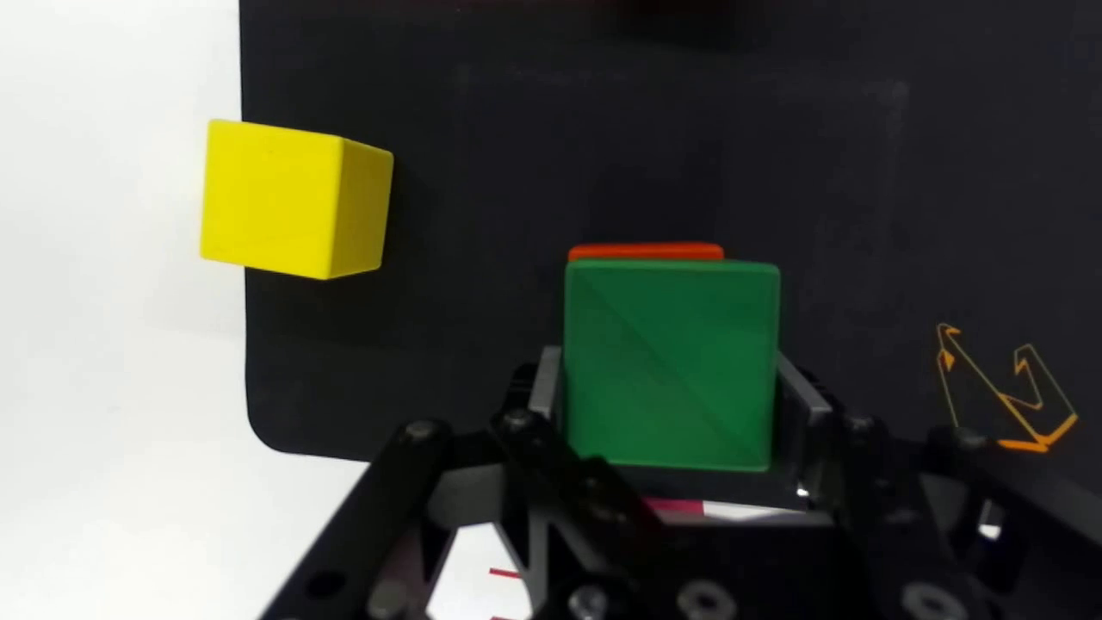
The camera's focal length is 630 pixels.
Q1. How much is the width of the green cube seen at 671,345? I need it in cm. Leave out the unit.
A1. 5.1

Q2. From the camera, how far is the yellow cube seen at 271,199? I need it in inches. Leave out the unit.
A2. 8.5

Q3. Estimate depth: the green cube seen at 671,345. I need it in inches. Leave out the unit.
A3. 6.0

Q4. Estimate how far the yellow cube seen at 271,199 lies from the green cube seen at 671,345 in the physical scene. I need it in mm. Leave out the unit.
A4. 149

